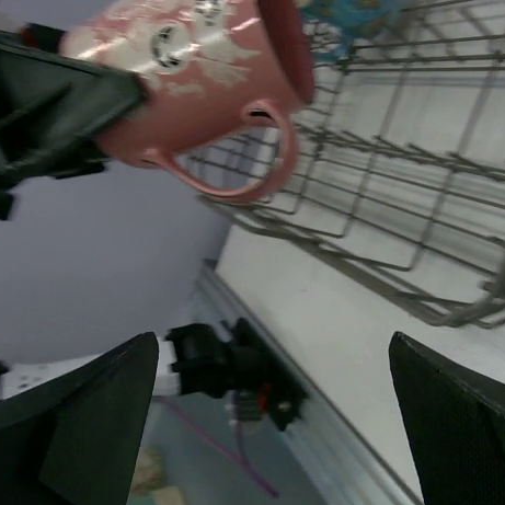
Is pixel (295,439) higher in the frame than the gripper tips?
no
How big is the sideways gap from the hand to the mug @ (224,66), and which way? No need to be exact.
2 cm left
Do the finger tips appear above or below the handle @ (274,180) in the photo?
below
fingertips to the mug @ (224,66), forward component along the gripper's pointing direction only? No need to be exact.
roughly 11 cm
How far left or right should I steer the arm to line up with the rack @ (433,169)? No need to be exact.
17 cm right
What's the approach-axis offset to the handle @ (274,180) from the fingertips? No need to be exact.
roughly 9 cm
